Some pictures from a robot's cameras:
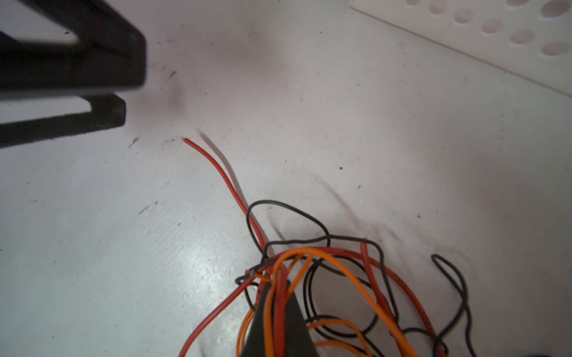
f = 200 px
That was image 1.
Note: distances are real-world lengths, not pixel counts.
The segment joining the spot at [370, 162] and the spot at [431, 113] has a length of 4.9 centimetres.
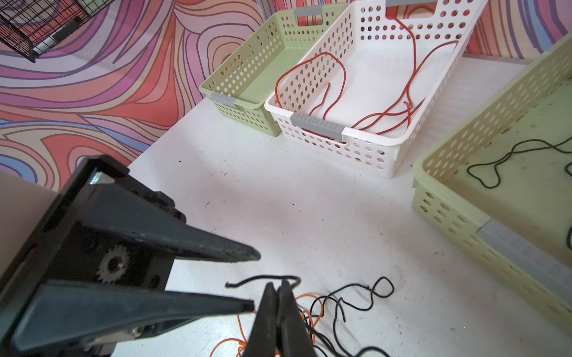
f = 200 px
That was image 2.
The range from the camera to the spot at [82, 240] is 9.0 centimetres.
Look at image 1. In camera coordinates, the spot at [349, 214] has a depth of 12.4 centimetres.
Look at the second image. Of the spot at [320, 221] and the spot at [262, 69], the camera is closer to the spot at [320, 221].
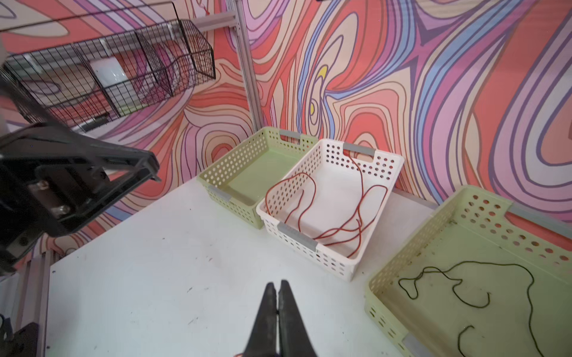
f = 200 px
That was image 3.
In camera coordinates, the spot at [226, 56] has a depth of 66.9 centimetres.
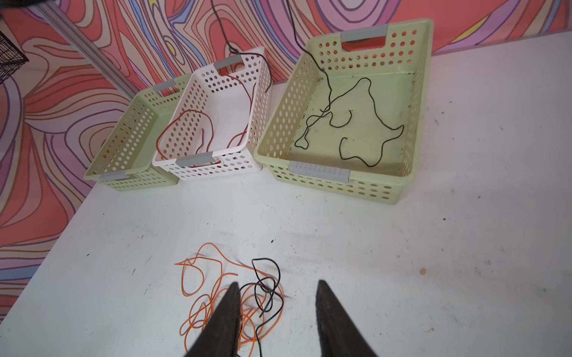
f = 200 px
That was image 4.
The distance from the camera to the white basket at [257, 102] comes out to 38.5 centimetres.
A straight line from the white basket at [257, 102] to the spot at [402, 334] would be 38.0 centimetres long.
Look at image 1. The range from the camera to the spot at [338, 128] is 13.7 centimetres.
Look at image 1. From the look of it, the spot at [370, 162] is 12.8 centimetres from the camera.
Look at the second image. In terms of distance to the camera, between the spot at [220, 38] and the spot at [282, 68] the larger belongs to the spot at [220, 38].
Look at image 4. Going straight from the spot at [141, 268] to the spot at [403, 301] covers 42.8 centimetres.
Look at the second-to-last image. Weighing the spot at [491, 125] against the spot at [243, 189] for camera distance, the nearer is the spot at [491, 125].
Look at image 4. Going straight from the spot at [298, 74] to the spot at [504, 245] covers 37.2 centimetres.
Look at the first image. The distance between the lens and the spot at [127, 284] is 14.3 centimetres.
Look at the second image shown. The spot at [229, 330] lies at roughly 24.7 centimetres from the camera.
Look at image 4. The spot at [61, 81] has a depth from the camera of 57.0 centimetres.
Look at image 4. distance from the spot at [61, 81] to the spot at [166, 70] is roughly 28.1 centimetres
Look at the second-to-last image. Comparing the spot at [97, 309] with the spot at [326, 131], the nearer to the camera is the spot at [97, 309].
